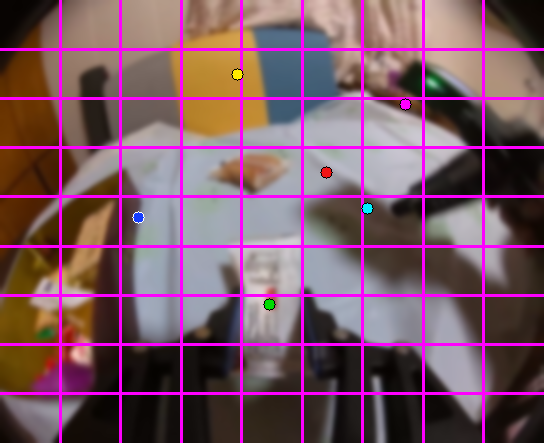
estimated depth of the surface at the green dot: 11.0 cm
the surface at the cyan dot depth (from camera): 21.2 cm
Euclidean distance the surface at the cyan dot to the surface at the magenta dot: 97.4 cm
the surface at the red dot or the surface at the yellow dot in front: the surface at the red dot
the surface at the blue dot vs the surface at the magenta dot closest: the surface at the blue dot
